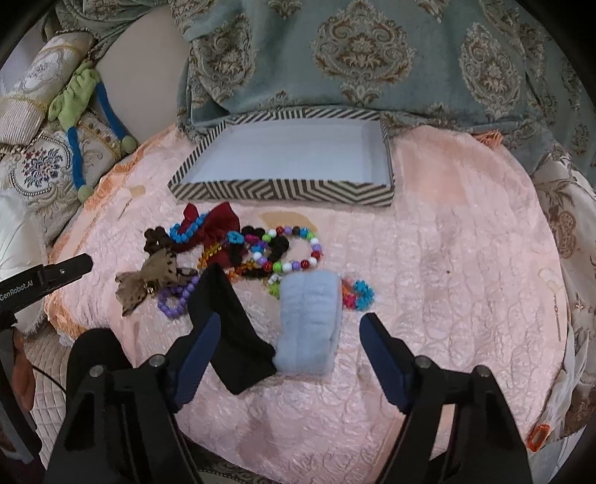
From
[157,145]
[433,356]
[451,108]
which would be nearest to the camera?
[433,356]

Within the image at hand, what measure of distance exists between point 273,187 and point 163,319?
202 millimetres

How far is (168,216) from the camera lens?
31.9 centimetres

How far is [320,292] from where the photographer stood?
0.164 meters

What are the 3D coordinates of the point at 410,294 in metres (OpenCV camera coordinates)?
(0.113, 0.037, 0.187)

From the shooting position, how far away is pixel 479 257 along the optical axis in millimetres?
187

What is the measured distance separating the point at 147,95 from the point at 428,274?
871mm

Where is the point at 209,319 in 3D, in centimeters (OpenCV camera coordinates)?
(-3.8, 3.1, 10.3)

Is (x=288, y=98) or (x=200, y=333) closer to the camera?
(x=200, y=333)

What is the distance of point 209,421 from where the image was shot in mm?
155

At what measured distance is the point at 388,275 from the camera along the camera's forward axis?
204 millimetres

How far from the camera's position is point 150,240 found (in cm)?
25.0

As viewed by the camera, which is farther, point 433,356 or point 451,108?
point 451,108

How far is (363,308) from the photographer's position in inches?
7.30

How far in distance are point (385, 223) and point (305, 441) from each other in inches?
9.20

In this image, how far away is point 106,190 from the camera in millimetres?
448

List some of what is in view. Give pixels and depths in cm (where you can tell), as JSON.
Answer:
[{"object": "red bow", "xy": [220, 223], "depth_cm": 25.5}, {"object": "empty zigzag-patterned box", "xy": [283, 191], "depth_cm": 27.4}, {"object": "light blue band", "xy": [311, 319]}, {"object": "black band", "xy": [231, 319]}, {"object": "pink quilted cushion", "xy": [465, 261], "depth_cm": 19.0}, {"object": "teal patterned blanket", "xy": [373, 56]}]

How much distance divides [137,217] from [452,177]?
540 mm
